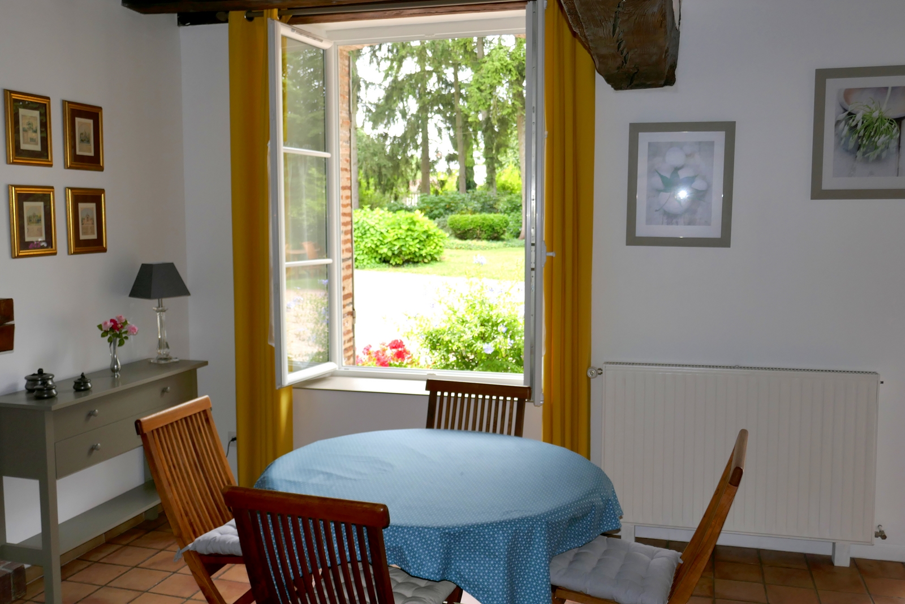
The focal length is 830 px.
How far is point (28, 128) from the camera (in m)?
3.595
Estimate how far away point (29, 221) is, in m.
3.630
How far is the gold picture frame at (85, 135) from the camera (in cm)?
387.0
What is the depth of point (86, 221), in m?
3.948
